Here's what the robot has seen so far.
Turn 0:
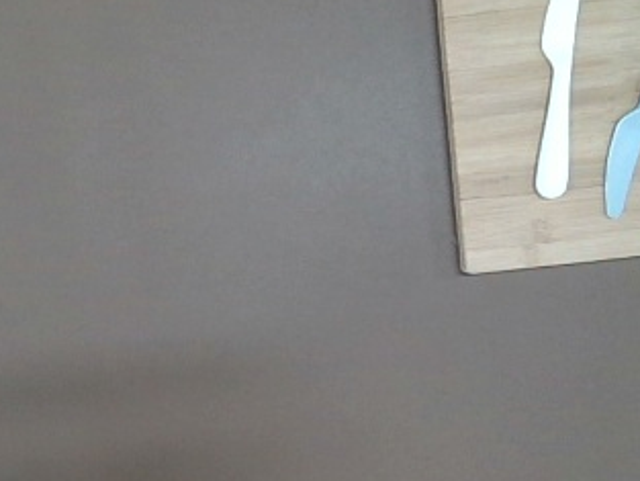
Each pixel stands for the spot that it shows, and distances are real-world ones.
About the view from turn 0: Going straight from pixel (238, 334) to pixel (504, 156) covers 0.24 m.
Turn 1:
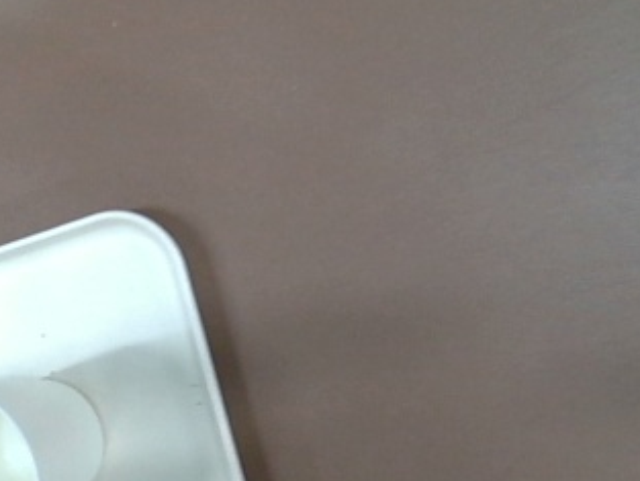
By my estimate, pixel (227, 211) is 0.35 m from the camera.
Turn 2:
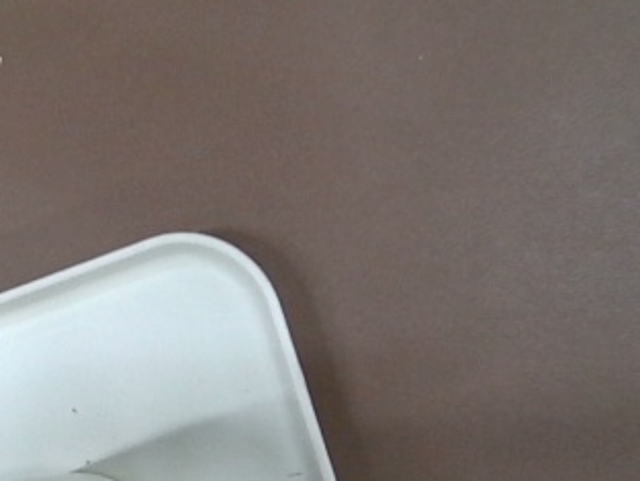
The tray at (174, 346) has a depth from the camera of 0.26 m.
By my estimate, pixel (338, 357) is 0.25 m from the camera.
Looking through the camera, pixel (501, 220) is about 0.25 m away.
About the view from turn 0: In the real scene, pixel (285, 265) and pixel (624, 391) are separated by 0.28 m, point to point.
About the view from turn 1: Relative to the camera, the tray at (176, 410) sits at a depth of 0.35 m.
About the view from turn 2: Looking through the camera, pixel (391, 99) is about 0.26 m away.
